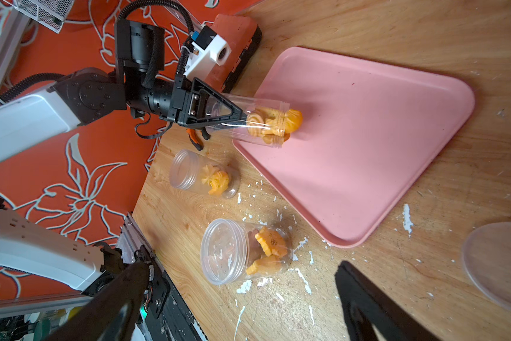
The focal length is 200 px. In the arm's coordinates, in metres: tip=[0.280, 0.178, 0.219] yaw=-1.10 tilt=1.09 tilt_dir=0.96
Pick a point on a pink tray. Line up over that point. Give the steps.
Pink tray: at (362, 139)
Where the gripper would land: (358, 266)
Error right in the picture ≈ 0.037 m
Error up in the picture ≈ 0.144 m
Picture right, in the arm's axes = (cos(yaw), sin(yaw)) = (cos(-1.10), sin(-1.10)) = (0.454, -0.891)
Picture up, in the arm's axes = (-sin(yaw), cos(yaw)) = (0.891, 0.454)
Move = error right * picture right + error up * picture up = 0.037 * (0.454, -0.891) + 0.144 * (0.891, 0.454) = (0.145, 0.032) m
Target = tip + move = (0.280, 0.178) + (0.145, 0.032) = (0.425, 0.210) m
Length of the move = sqrt(0.145^2 + 0.032^2) = 0.148 m
Lined up to begin with (within 0.02 m)? 0.148 >= 0.02, so no
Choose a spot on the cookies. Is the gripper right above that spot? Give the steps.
Cookies: at (276, 124)
Where the gripper would land: (358, 266)
Error right in the picture ≈ -0.052 m
Error up in the picture ≈ 0.173 m
Picture right, in the arm's axes = (cos(yaw), sin(yaw)) = (cos(-1.10), sin(-1.10)) = (0.454, -0.891)
Picture up, in the arm's axes = (-sin(yaw), cos(yaw)) = (0.891, 0.454)
Move = error right * picture right + error up * picture up = -0.052 * (0.454, -0.891) + 0.173 * (0.891, 0.454) = (0.131, 0.125) m
Target = tip + move = (0.280, 0.178) + (0.131, 0.125) = (0.411, 0.303) m
Length of the move = sqrt(0.131^2 + 0.125^2) = 0.181 m
Lined up (within 0.02 m)? 0.181 >= 0.02, so no
